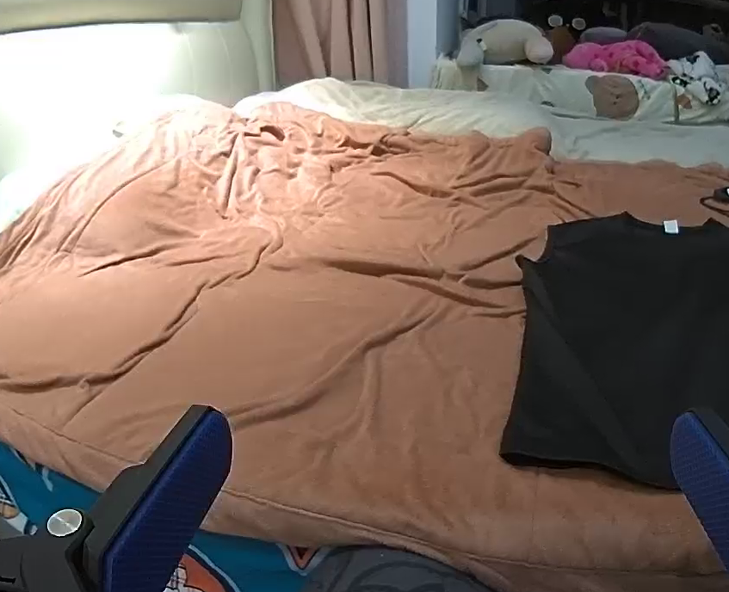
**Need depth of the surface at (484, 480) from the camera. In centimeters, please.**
roughly 34.4 centimeters

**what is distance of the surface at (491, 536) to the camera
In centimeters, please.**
roughly 30.5 centimeters

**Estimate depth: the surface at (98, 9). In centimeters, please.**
roughly 104.0 centimeters

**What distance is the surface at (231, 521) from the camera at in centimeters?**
roughly 33.4 centimeters

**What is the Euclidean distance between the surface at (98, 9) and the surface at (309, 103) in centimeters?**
roughly 64.0 centimeters

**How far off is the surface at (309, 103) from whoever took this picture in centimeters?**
roughly 137.1 centimeters

